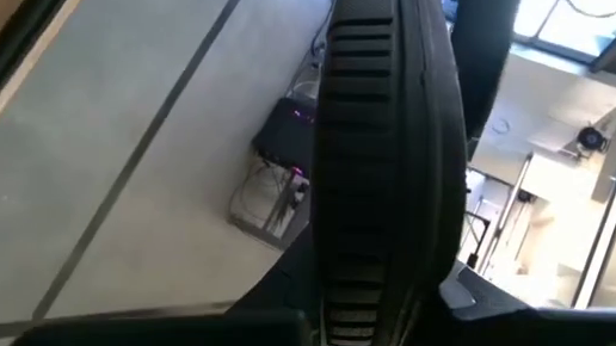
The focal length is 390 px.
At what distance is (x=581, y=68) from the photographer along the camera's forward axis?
12.849ft

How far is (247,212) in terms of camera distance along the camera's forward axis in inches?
128.02

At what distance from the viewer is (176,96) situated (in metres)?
2.00

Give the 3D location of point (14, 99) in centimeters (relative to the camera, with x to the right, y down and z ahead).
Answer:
(-96.0, -24.1, 129.4)

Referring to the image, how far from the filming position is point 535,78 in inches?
164.92

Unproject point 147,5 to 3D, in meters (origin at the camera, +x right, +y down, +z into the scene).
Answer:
(-0.659, -0.691, 1.603)

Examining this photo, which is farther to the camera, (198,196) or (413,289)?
(198,196)

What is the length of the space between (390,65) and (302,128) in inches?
116.18

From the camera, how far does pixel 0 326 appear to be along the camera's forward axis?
1.65m

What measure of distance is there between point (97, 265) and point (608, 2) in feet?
14.91

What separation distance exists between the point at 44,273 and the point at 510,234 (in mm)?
4689

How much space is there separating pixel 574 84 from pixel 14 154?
483.1cm

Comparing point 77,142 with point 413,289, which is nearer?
point 413,289

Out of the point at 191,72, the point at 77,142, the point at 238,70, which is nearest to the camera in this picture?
the point at 77,142

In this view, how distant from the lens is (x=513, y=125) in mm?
4707

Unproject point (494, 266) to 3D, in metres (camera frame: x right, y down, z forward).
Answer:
(2.340, 1.172, 4.702)

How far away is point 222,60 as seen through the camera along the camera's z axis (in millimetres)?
2229

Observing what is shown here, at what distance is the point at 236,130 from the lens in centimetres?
272.6

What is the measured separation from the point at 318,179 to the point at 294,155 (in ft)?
9.27

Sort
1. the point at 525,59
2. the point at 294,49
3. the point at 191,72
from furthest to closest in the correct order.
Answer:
the point at 525,59 → the point at 294,49 → the point at 191,72

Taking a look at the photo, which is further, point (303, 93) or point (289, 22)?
point (303, 93)

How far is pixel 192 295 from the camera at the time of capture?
320.7 cm

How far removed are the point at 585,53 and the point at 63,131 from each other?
4615mm
